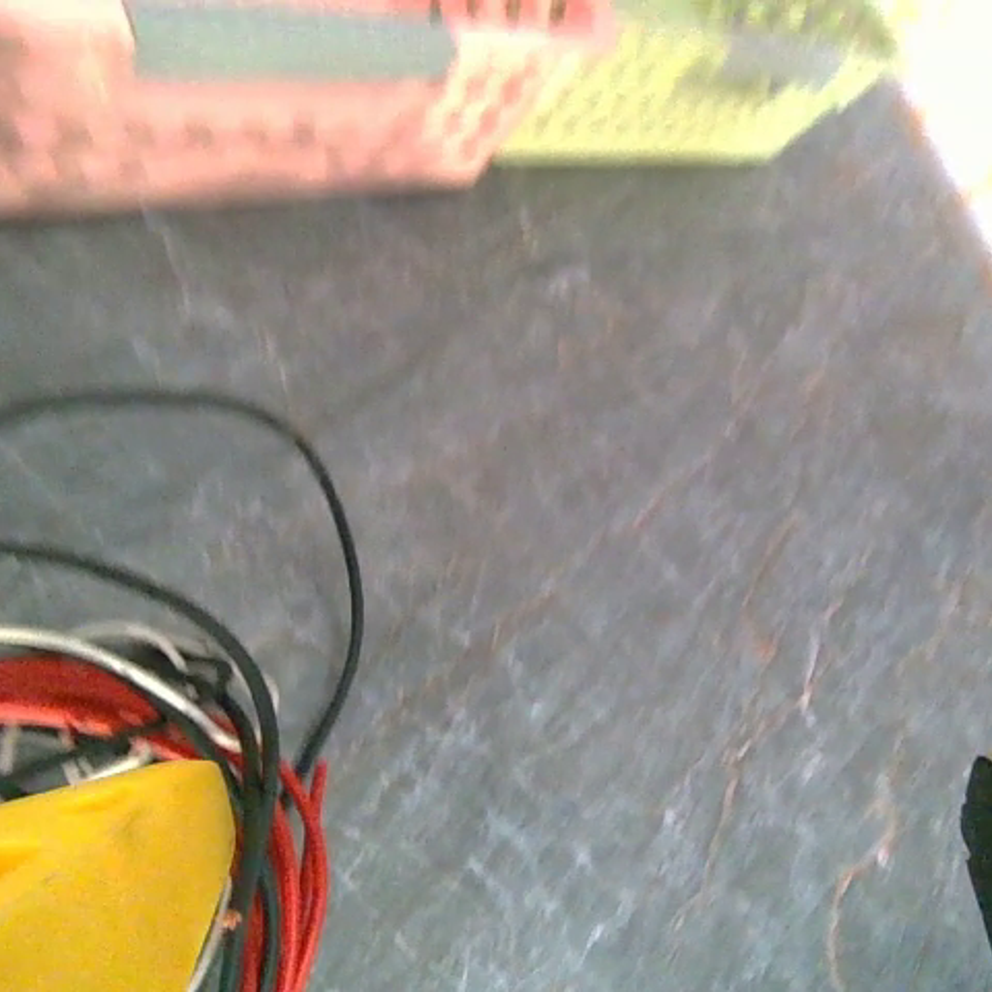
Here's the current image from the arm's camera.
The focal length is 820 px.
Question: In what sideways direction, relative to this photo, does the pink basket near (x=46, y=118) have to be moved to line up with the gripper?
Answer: right

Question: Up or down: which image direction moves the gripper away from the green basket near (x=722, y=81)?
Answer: down

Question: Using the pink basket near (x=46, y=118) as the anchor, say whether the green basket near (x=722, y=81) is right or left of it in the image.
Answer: right

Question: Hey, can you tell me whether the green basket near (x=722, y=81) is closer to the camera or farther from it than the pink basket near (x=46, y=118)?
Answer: farther

